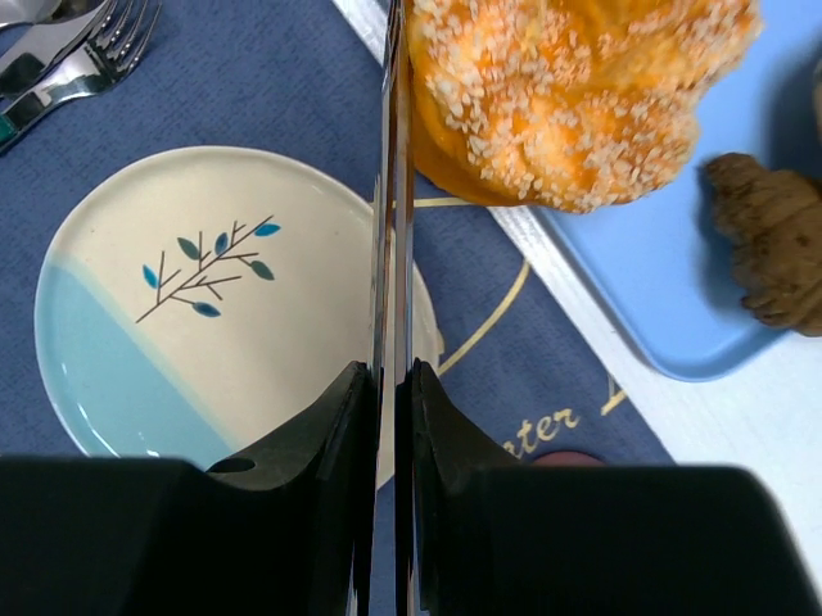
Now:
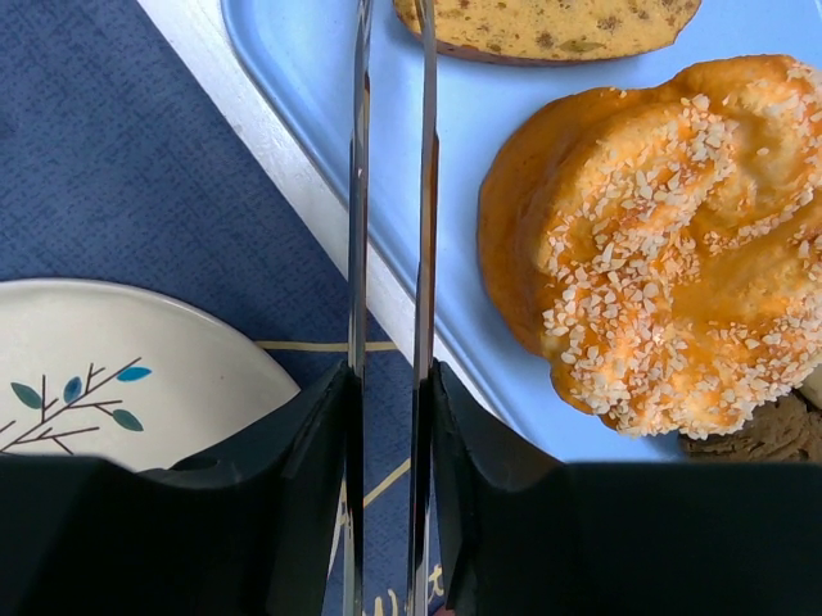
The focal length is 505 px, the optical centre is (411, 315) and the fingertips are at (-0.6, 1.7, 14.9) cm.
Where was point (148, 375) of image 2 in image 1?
[278, 231]
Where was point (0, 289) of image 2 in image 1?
[167, 156]
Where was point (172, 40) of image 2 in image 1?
out of view
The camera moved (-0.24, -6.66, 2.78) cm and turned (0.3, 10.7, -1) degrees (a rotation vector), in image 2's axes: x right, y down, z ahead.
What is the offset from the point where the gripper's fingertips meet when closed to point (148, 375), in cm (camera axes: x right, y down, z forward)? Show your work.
In image 1: (278, 231)
Lens distortion: small
Corrected for the turn = (278, 231) rotated by (-0.3, -10.7, 1) degrees = (172, 225)
Disparity in y = 225 - 375 = -150 px
Pixels from centre = 225 - 315 = -90 px
Depth = (focal length * move down - pixels from centre * move ahead) / disparity = (505 * (-6.66) - (-90) * 2.78) / (-150) = (-3363.3 - (-250.2)) / (-150) = -3113.1 / (-150) = 20.8 cm
Right of the camera = (x - centre x) * depth / focal length = (148 - 411) * 20.8 / 505 = -10.8 cm
Down from the camera = (y - centre y) * depth / focal length = (375 - 315) * 20.8 / 505 = 2.5 cm
From the fingertips = (right, down, depth) - fingertips = (-10.8, 2.5, 20.8) - (-0.6, 1.7, 14.9) = (-10.2, 0.8, 5.9) cm
Between the fingers? no
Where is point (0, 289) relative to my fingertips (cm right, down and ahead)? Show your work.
In image 1: (167, 156)
Lens distortion: small
Corrected for the turn = (167, 156) rotated by (-0.3, -10.7, 1) degrees = (41, 135)
Disparity in y = 135 - 289 = -154 px
Pixels from centre = 135 - 315 = -180 px
Depth = (focal length * move down - pixels from centre * move ahead) / disparity = (505 * (-6.66) - (-180) * 2.78) / (-154) = (-3363.3 - (-500.4)) / (-154) = -2862.9 / (-154) = 18.6 cm
Right of the camera ≈ -15.4 cm
Down from the camera ≈ -1.0 cm
From the fingertips = (right, down, depth) - fingertips = (-15.4, -1.0, 18.6) - (-0.6, 1.7, 14.9) = (-14.8, -2.7, 3.7) cm
Between the fingers? no
